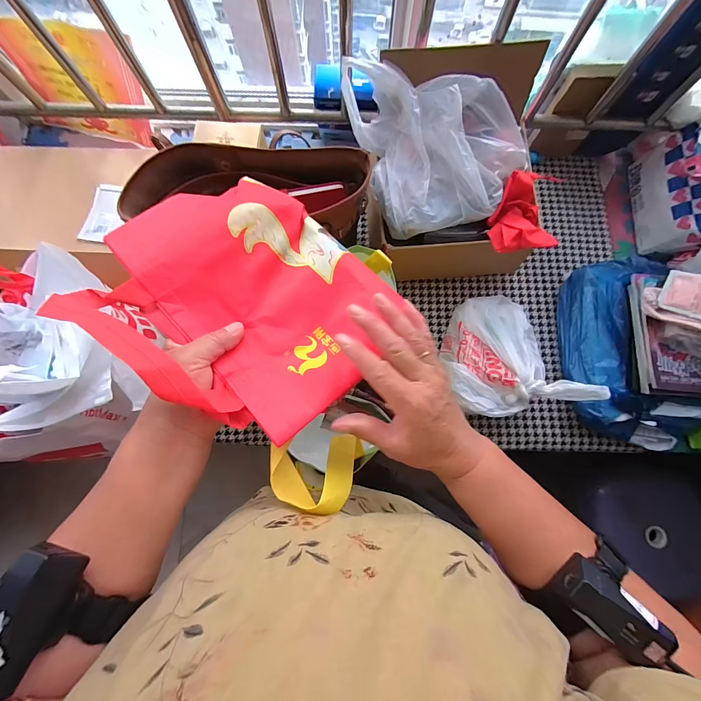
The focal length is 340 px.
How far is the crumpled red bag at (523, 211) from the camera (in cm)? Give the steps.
Endpoints: (522, 170), (522, 249)
Real size ≈ 13.9 cm
Size in the image = 249 − 170 = 79 px
Distance from the camera = focal length × real size ÷ size in the image = 340 × 13.9 ÷ 79 = 59.8 cm
